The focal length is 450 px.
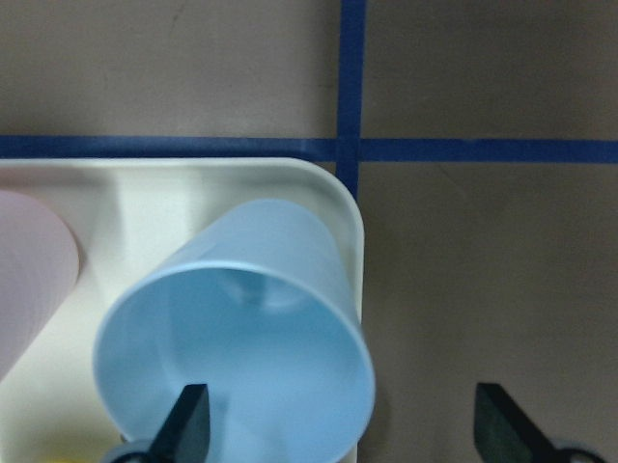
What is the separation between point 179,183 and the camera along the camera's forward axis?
189 millimetres

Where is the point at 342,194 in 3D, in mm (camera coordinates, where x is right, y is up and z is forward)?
(13, 16, 184)

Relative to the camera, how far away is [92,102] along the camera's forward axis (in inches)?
7.18

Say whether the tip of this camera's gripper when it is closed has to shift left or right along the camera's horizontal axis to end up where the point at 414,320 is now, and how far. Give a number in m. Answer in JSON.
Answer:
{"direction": "right", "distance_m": 0.037}

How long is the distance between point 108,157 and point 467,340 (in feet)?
0.604

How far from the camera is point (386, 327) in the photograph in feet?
0.701

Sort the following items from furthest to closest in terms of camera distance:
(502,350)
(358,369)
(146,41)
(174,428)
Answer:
(502,350), (146,41), (358,369), (174,428)

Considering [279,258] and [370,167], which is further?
[370,167]

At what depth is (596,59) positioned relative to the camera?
0.604 ft

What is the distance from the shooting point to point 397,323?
0.213 meters

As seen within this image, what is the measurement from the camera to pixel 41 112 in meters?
0.183

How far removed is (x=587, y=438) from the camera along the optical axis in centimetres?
23.5

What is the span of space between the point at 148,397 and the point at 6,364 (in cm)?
4.8

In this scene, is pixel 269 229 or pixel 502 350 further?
pixel 502 350

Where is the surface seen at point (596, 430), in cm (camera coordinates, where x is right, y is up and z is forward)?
(15.0, -10.4, 23.4)

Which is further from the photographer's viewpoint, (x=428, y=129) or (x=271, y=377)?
(x=428, y=129)

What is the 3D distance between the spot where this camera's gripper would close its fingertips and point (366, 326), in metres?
0.056

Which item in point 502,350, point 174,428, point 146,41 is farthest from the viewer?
point 502,350

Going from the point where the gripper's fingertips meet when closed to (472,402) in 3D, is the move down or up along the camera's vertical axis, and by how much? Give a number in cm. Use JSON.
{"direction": "down", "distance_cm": 2.8}

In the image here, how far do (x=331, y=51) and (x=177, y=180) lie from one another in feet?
0.272

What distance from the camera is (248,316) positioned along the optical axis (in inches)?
7.60

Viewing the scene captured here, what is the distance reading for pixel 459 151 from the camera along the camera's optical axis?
0.192m

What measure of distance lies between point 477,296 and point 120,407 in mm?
158

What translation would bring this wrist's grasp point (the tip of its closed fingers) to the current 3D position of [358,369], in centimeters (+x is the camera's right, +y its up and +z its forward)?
(0.3, 1.3, -1.5)

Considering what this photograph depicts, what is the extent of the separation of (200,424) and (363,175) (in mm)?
116

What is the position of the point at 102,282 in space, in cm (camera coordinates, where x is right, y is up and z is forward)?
(-9.4, -2.2, 20.1)

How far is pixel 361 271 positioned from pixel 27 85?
0.515ft
